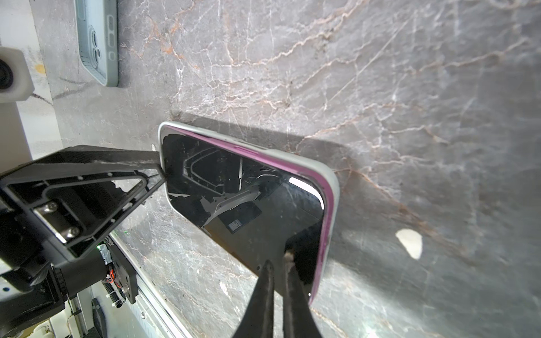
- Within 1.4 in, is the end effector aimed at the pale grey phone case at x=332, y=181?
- No
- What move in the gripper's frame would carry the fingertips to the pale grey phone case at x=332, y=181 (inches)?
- Right by 1.1 in, up by 1.5 in, forward by 0.6 in
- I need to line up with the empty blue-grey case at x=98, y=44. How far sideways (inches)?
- Left by 8.0 in
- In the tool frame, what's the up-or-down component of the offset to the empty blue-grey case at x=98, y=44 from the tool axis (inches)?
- Up by 4.0 in
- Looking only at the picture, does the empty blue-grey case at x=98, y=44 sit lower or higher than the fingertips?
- Higher
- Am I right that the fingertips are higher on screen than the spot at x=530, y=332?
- Yes
